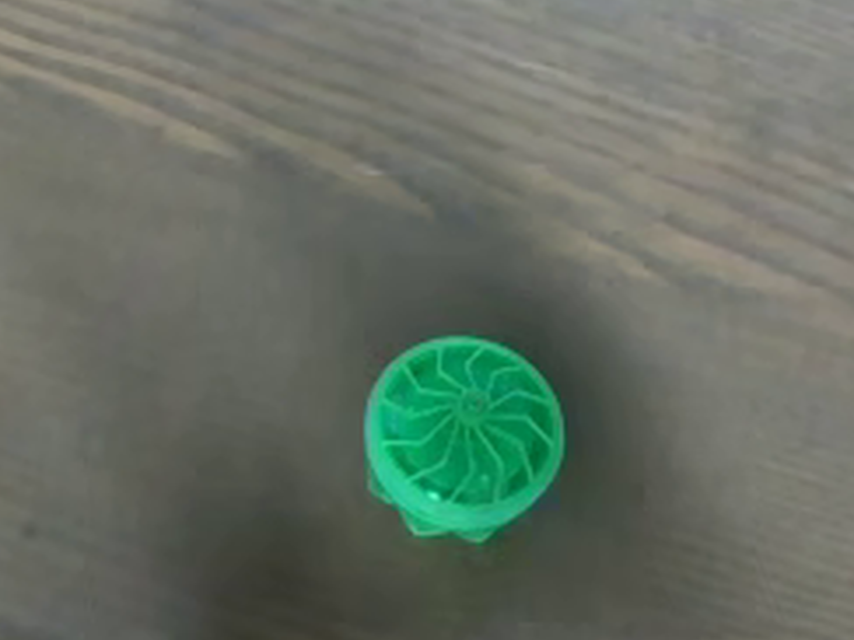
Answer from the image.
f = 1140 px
**Planning a pinch grasp on the green round toy at (463, 407): how wide is it? No need to be exact.**
50 mm

**What distance is the green round toy at (463, 407) from the camera at? No need to be exact.**
295 mm

